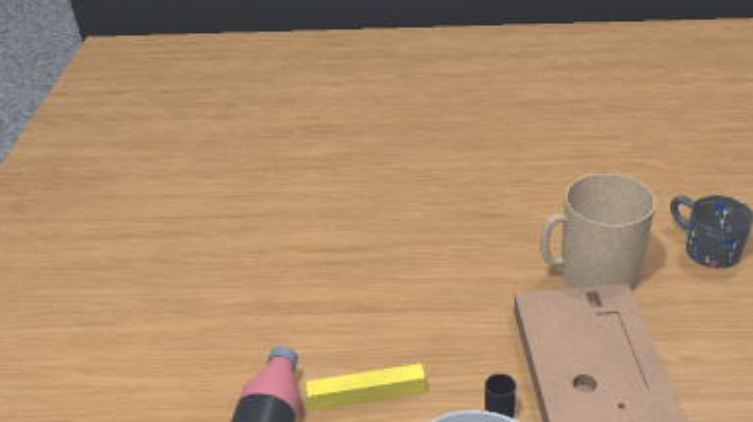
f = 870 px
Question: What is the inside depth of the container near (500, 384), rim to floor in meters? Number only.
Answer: 0.04

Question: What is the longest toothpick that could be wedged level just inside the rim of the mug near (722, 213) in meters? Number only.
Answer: 0.07

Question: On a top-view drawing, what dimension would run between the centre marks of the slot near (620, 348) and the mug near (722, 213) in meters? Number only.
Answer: 0.24

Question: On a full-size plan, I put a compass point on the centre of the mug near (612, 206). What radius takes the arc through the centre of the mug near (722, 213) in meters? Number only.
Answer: 0.15

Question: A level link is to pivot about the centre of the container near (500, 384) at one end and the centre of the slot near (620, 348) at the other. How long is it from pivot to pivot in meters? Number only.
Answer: 0.14

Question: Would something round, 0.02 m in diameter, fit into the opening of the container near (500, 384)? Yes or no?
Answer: Yes.

